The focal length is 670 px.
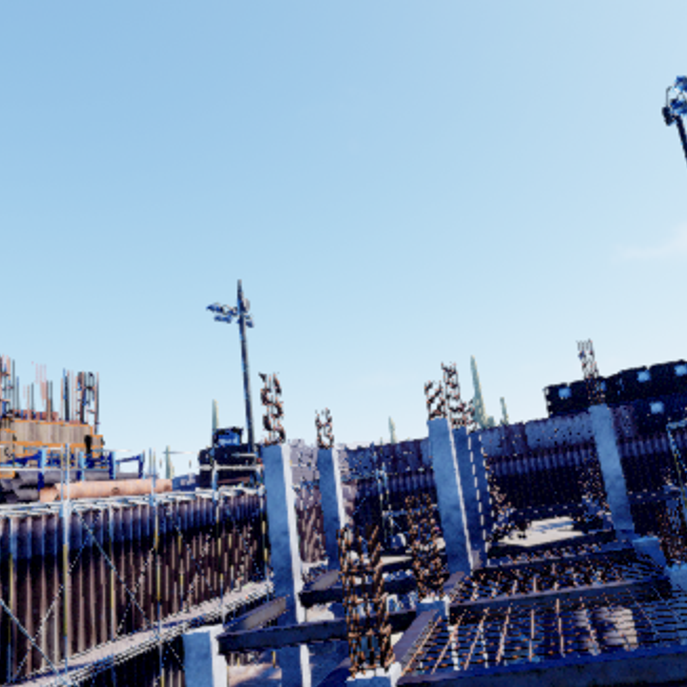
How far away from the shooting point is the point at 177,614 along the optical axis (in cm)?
2475

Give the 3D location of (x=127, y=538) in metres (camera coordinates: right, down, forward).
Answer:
(-6.64, 6.14, 23.00)

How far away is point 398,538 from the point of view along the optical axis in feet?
111

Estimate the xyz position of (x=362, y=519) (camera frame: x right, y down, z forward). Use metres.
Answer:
(1.82, 12.47, 49.25)

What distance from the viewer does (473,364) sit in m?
62.6

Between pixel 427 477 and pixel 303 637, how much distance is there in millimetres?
34657

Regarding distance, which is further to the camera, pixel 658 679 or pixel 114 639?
pixel 114 639

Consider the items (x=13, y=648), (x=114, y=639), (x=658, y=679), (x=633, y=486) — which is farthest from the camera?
(x=633, y=486)

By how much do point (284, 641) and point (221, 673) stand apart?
156cm

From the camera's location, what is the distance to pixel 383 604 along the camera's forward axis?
950 cm

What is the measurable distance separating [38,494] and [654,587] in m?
17.9

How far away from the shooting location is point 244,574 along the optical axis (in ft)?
100

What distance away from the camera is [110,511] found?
22.1 metres

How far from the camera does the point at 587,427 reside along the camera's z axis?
48.0 m

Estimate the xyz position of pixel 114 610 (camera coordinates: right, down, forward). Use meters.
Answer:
(-6.59, 7.89, 21.78)

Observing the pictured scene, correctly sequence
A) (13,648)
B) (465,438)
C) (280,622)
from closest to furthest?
(13,648)
(280,622)
(465,438)

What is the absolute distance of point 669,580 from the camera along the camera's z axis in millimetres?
12726

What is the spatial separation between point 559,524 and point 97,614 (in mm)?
16825

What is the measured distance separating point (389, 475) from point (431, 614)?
36310 millimetres

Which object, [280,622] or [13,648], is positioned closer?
[13,648]

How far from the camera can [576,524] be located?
89.0 ft

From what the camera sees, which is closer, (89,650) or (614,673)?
(614,673)

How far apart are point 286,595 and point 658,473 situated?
33.6 meters
